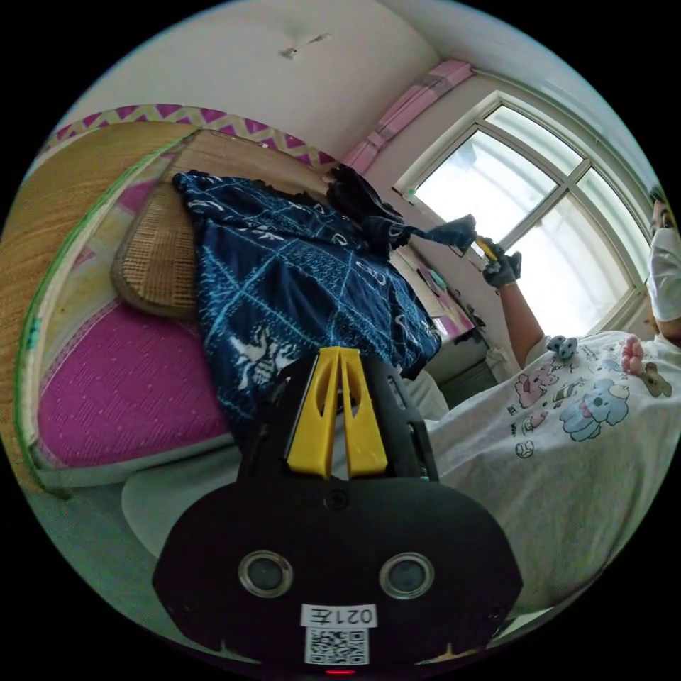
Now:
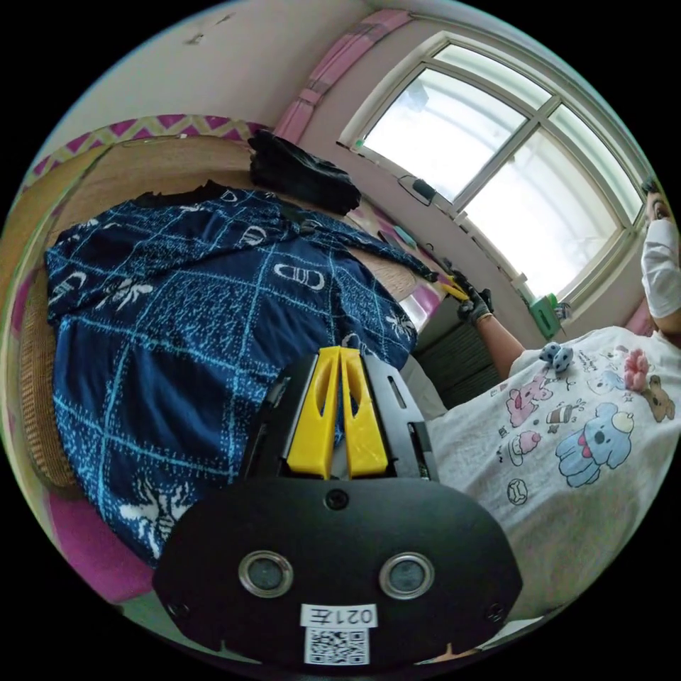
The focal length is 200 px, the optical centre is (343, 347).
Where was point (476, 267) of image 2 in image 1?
[495, 317]
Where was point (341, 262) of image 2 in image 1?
[394, 276]
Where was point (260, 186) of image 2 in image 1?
[338, 210]
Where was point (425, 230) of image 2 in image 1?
[455, 277]
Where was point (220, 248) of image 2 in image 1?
[322, 238]
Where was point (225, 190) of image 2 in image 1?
[316, 203]
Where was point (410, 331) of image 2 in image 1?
[437, 337]
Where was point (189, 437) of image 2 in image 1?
[307, 319]
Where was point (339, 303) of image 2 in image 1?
[394, 297]
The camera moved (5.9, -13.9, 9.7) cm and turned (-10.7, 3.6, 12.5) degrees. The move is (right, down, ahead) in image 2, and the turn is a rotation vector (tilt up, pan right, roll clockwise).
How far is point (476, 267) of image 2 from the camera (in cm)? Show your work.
In image 1: (495, 317)
Lens distortion: too large to triangulate
Depth ≈ 101.6 cm
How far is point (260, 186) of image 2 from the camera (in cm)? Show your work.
In image 1: (338, 210)
Lens distortion: too large to triangulate
Depth ≈ 46.5 cm
